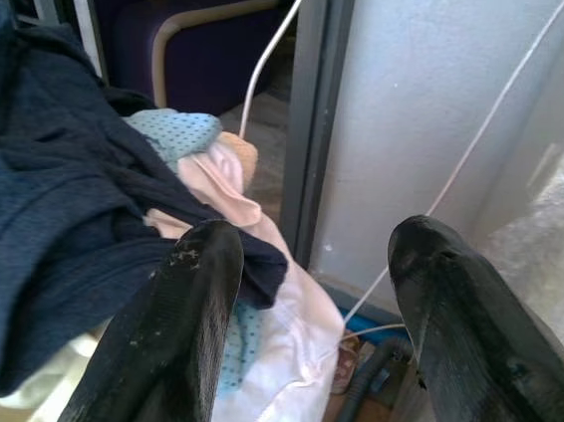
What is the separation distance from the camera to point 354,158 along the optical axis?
86.6cm

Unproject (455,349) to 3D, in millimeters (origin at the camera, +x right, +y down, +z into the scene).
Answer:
(30, 24, 68)

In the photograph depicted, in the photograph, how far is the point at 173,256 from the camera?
0.256 ft

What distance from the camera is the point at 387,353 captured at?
0.895 m

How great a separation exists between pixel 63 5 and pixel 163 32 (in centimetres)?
27.3

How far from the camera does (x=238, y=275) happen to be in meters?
0.106

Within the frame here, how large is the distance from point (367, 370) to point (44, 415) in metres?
0.837

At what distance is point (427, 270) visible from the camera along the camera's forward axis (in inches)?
3.15

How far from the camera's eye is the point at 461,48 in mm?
680

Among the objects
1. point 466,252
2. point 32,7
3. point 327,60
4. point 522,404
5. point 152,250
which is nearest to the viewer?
point 522,404

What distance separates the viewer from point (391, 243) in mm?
108

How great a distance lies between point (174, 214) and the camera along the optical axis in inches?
9.27

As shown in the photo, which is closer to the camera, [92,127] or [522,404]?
[522,404]

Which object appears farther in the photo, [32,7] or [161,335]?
[32,7]

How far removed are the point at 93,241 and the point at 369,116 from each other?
2.443 feet

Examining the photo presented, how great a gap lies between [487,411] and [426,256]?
3.1 cm

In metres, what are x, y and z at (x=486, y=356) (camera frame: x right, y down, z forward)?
(0.031, 0.022, 0.060)

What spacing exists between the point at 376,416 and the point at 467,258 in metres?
0.915

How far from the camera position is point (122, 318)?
0.066 metres

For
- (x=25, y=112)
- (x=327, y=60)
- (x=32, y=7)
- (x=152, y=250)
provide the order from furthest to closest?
(x=32, y=7), (x=327, y=60), (x=25, y=112), (x=152, y=250)

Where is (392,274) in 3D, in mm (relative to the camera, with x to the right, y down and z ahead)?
(29, 17, 105)

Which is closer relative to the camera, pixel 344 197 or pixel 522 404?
pixel 522 404

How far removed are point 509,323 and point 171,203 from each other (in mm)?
202
